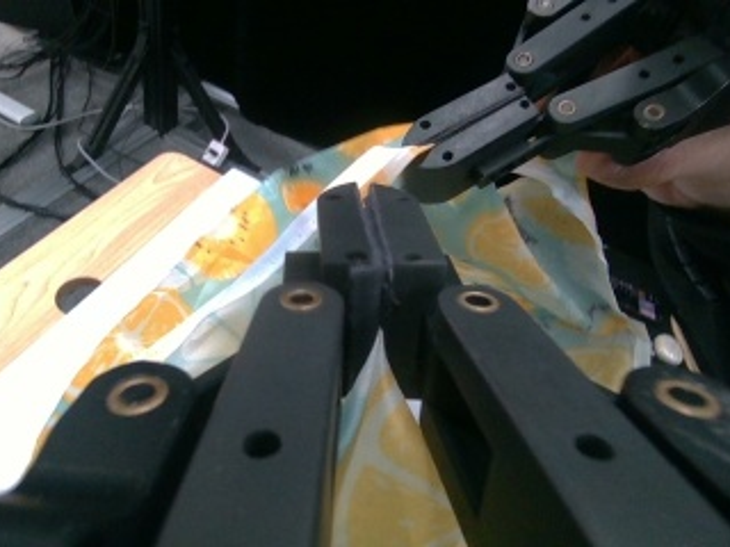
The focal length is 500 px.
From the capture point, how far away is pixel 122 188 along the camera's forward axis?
0.586 metres

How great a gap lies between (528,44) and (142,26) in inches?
57.49

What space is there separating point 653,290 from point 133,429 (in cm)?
119.8

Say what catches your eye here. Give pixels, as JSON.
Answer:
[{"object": "cloth", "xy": [516, 245]}]

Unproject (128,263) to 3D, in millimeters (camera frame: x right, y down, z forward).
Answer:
(-244, -11, 495)

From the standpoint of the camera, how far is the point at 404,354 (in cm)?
8.6

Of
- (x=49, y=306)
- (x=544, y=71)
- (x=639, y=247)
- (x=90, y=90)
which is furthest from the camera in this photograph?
(x=90, y=90)

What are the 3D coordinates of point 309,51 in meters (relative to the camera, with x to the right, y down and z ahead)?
(-0.153, -0.600, 1.326)

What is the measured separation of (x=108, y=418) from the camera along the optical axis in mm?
53

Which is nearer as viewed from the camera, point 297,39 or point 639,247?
point 639,247

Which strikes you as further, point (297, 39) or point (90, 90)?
point (90, 90)

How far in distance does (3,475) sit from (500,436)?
422 millimetres

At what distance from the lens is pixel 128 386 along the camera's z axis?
5.9cm

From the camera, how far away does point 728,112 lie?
154 millimetres

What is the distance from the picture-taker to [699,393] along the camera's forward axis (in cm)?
6.1

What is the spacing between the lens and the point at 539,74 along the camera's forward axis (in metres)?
0.171

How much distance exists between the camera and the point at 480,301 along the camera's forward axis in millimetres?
83

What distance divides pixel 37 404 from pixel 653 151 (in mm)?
440
